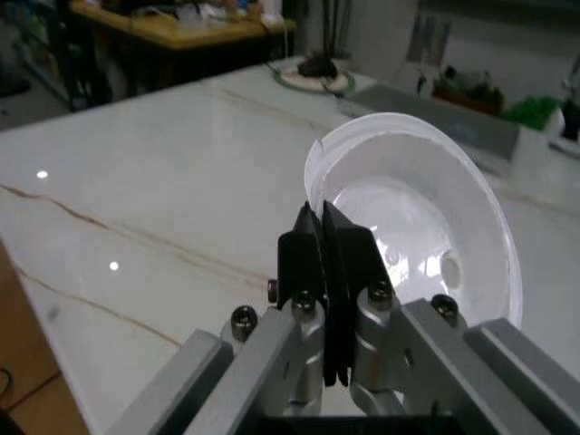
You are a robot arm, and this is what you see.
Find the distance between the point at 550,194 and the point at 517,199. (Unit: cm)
6.4 cm

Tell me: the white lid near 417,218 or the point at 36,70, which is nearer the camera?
The white lid near 417,218

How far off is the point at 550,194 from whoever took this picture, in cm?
42.3 cm

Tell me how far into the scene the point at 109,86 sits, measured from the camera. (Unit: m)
1.786 m

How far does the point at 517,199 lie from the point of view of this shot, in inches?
16.0 in

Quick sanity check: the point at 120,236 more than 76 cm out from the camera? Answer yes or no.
No

